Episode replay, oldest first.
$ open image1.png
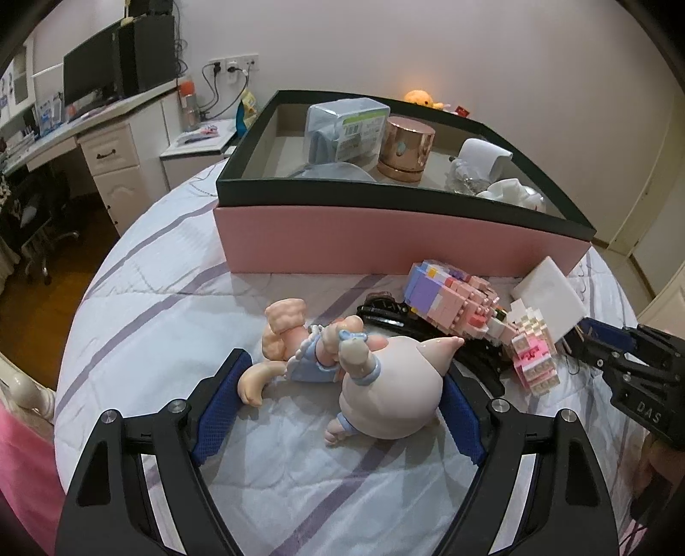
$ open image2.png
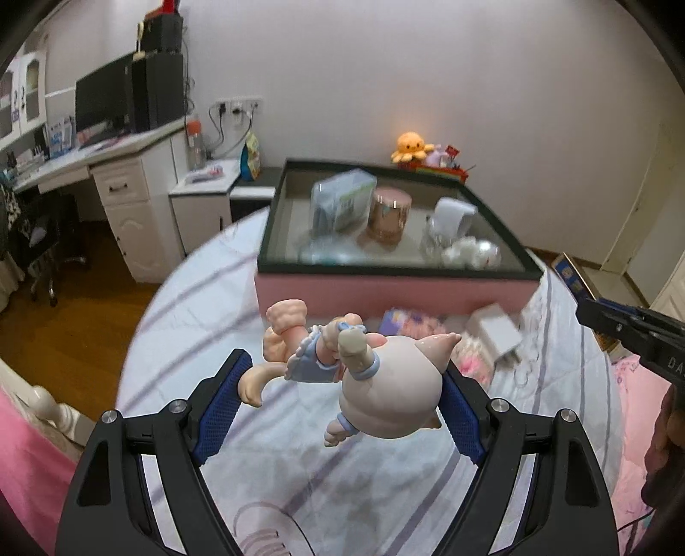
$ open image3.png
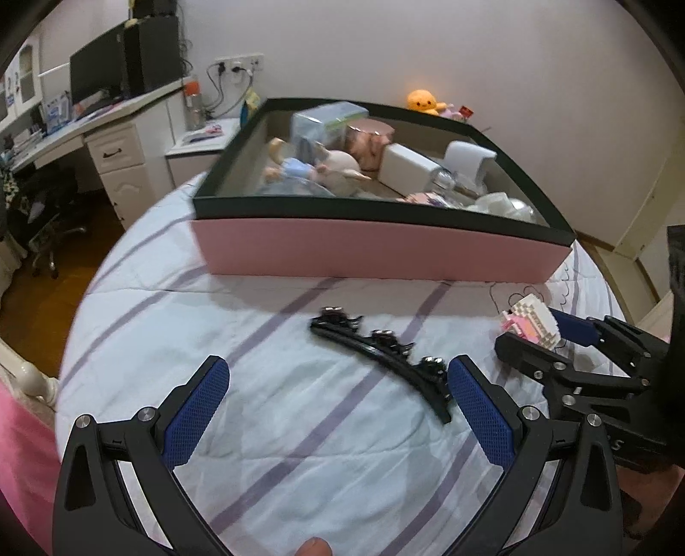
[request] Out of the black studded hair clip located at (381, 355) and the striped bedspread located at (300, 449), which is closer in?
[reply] striped bedspread
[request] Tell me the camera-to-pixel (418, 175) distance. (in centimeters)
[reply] 20.4
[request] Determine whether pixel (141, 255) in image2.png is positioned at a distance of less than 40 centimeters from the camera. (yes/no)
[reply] No
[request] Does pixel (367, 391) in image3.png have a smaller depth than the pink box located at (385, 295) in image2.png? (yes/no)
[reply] Yes
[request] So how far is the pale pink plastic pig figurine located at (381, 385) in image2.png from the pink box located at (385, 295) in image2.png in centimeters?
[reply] 13.5
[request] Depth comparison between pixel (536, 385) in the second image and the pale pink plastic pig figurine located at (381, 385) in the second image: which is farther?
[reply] pixel (536, 385) in the second image
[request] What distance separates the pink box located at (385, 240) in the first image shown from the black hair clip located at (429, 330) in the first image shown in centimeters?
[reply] 5.1
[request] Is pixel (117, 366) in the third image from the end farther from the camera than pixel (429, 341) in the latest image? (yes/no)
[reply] No
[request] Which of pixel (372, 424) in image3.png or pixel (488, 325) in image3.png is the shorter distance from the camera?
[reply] pixel (372, 424) in image3.png
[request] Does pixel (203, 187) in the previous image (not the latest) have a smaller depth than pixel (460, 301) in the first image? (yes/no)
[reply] No
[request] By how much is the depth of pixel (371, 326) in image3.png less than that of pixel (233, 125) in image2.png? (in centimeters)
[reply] 95.6
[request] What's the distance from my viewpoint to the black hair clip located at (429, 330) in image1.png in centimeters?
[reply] 12.4
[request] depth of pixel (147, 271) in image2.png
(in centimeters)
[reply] 107.8
